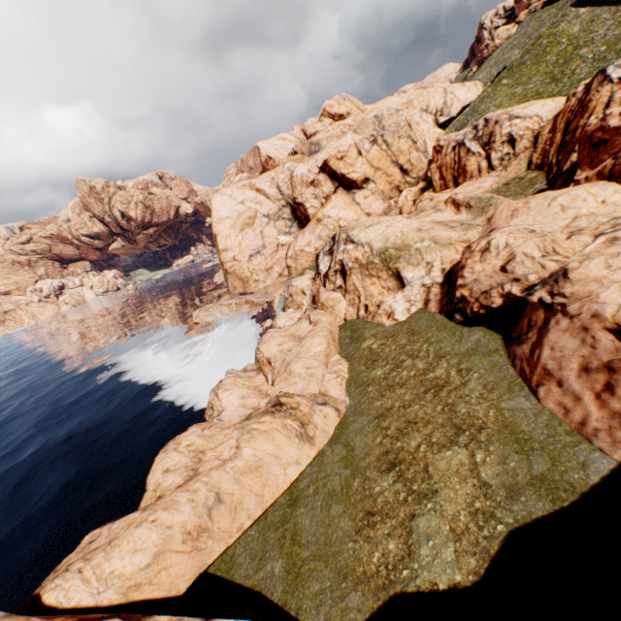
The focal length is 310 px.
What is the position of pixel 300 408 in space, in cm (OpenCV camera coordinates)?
(-53, 509, 1606)

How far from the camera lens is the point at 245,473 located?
41.2 feet

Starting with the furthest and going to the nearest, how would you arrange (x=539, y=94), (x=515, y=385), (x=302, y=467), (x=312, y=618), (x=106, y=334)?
(x=106, y=334) → (x=539, y=94) → (x=302, y=467) → (x=515, y=385) → (x=312, y=618)

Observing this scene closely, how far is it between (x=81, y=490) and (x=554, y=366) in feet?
92.5

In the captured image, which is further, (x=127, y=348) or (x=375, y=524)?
(x=127, y=348)

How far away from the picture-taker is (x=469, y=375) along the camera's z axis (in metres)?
14.6

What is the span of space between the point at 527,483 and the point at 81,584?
13.9m

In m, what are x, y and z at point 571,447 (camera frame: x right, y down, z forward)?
(8.23, 4.32, 9.77)

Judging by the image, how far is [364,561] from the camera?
10.1m

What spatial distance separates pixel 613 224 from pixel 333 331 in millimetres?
17022

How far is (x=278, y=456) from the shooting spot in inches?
547

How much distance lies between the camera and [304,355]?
68.6ft

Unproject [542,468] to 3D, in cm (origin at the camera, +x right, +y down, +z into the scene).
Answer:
(727, 493, 971)

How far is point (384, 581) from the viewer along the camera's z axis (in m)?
9.34

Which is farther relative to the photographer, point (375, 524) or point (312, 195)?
point (312, 195)

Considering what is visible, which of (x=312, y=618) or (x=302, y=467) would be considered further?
(x=302, y=467)

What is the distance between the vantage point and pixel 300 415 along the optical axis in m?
15.7

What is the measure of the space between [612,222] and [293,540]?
752 inches

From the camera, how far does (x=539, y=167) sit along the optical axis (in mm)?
31438

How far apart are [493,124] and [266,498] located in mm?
47646

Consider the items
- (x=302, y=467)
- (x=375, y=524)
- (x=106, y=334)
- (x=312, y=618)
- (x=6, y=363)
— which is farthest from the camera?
(x=6, y=363)

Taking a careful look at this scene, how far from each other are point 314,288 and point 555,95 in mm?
53403

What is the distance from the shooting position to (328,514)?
484 inches
